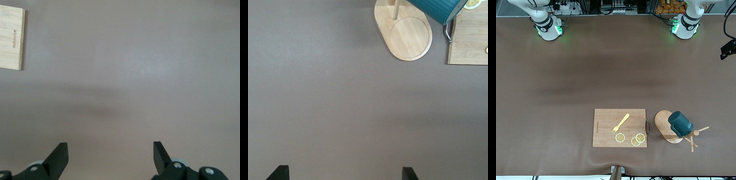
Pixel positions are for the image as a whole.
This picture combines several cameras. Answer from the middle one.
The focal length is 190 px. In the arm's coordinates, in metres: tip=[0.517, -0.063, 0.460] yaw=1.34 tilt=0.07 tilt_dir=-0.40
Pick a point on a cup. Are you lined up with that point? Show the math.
Cup: pixel (438, 1)
Spot straight below the gripper: (356, 101)
Offset right in the image ≈ 0.148 m
Offset up in the image ≈ 0.206 m
Image right, in the arm's axes = (cos(yaw), sin(yaw)) = (cos(1.34), sin(1.34)) = (0.229, 0.973)
Image up, in the arm's axes = (-sin(yaw), cos(yaw)) = (-0.973, 0.229)
Move = offset right × image right + offset up × image up = 0.148 × (0.229, 0.973) + 0.206 × (-0.973, 0.229) = (-0.167, 0.191) m
Goal = tip + move = (0.517, -0.063) + (-0.167, 0.191) = (0.350, 0.128) m
Length of the move = √((-0.167)² + 0.191²) = 0.254 m
Lined up (within 0.02 m)? 0.254 ≥ 0.02, so no
